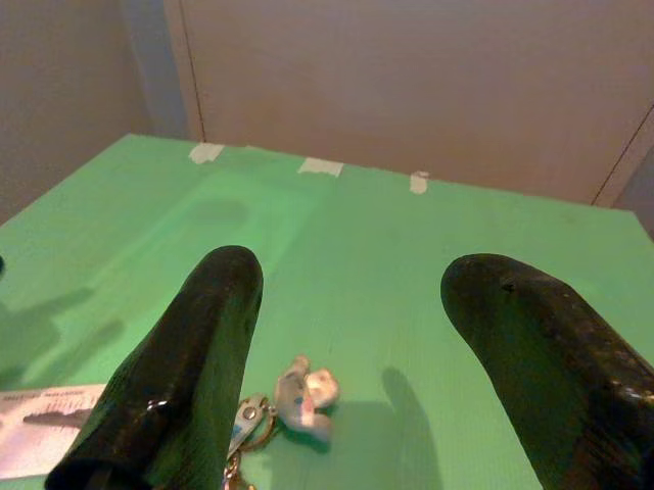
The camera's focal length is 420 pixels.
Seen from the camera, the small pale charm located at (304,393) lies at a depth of 22.2 centimetres.
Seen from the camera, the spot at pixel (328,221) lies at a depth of 38.6 centimetres.
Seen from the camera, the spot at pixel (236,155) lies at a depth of 47.6 centimetres.
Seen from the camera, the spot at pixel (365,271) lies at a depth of 33.5 centimetres.
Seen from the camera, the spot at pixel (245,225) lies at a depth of 37.6 centimetres.
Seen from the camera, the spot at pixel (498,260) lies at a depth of 8.8 centimetres.
